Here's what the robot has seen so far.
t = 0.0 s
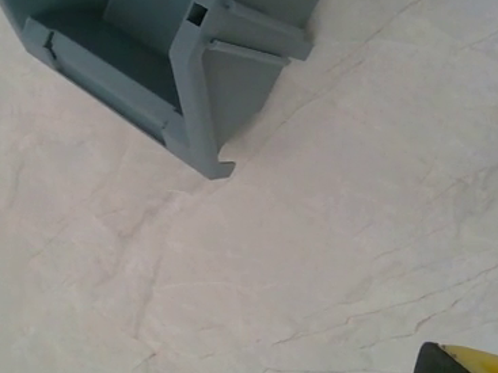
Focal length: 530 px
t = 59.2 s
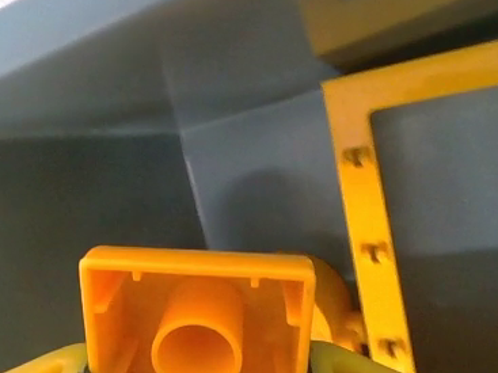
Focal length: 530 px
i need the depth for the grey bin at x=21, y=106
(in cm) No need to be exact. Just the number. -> 9
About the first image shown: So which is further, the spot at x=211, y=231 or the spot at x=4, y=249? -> spot at x=4, y=249
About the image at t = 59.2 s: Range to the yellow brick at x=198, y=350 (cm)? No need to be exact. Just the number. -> 8
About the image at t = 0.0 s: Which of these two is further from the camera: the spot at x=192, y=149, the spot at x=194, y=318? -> spot at x=194, y=318
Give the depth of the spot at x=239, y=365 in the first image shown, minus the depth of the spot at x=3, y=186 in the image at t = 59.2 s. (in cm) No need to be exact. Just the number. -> 22
